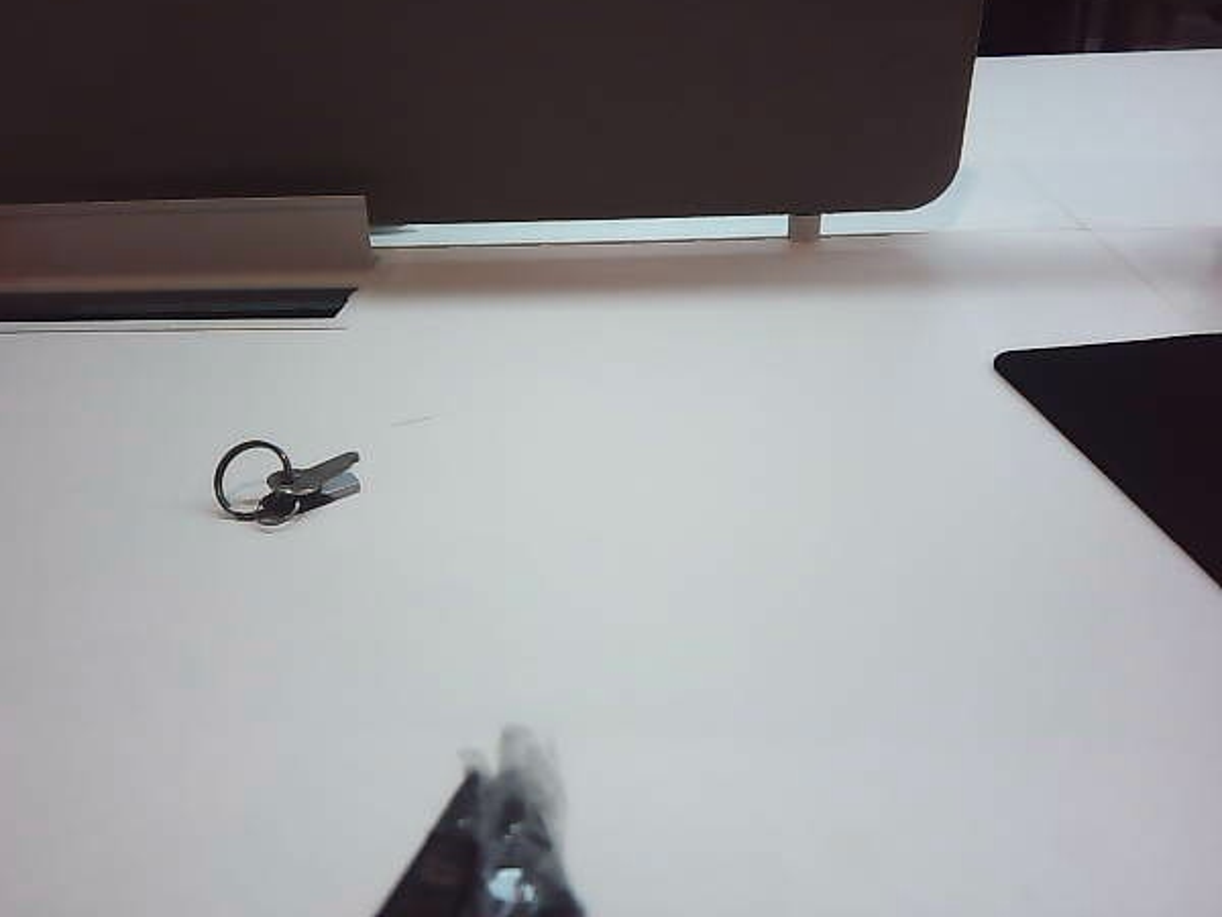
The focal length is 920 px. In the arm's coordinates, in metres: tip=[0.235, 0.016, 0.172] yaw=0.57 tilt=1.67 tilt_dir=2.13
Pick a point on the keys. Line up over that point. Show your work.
Keys: pixel (280, 486)
Going straight down, the gripper lands: below the image
Error right in the image ≈ -0.140 m
Error up in the image ≈ 0.293 m
Image right, in the arm's axes = (cos(yaw), sin(yaw)) = (cos(0.57), sin(0.57)) = (0.842, 0.540)
Image up, in the arm's axes = (-sin(yaw), cos(yaw)) = (-0.540, 0.842)
Move = error right × image right + error up × image up = -0.140 × (0.842, 0.540) + 0.293 × (-0.540, 0.842) = (-0.276, 0.171) m
Target = tip + move = (0.235, 0.016) + (-0.276, 0.171) = (-0.041, 0.187) m
Distance to move = √((-0.276)² + 0.171²) = 0.325 m
Lined up before the move (within 0.02 m)? 0.325 ≥ 0.02, so no
